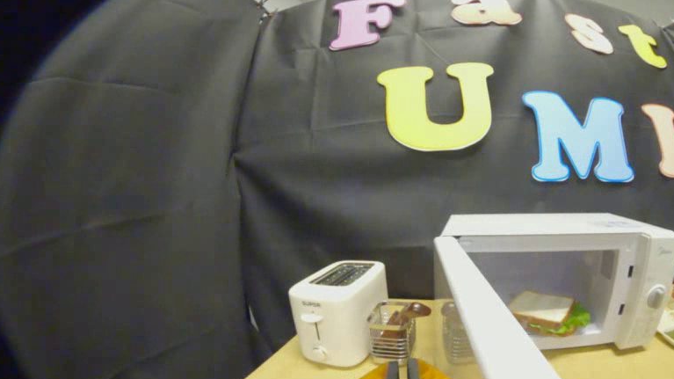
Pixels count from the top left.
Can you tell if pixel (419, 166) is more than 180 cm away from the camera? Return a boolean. false
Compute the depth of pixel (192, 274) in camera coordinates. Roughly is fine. approximately 72 cm
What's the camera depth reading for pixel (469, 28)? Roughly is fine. approximately 77 cm
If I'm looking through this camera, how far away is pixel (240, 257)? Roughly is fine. approximately 90 cm
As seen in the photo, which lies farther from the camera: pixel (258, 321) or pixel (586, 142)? pixel (258, 321)
